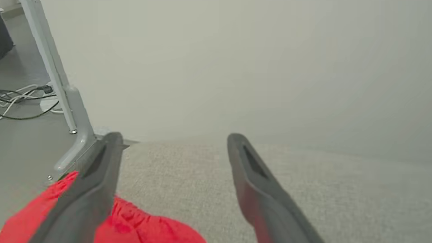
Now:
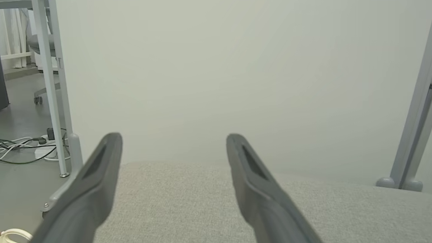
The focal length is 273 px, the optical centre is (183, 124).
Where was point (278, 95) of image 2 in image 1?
[376, 9]
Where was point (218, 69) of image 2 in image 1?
out of view
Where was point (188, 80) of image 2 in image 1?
out of view
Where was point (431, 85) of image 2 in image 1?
out of view
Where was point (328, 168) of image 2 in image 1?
out of view
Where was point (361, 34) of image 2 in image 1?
out of view
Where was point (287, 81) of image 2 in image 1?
out of view
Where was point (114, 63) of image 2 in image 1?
out of view
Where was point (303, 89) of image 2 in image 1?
out of view
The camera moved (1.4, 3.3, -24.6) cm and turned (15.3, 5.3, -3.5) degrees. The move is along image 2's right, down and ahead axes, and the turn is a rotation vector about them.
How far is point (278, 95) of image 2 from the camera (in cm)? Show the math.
Match in image 1: (376, 9)
Lens distortion: too large to triangulate
Estimated depth ≈ 70.0 cm
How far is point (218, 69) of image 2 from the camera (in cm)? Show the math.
Match in image 1: out of view, so can't triangulate
Estimated depth ≈ 72.5 cm
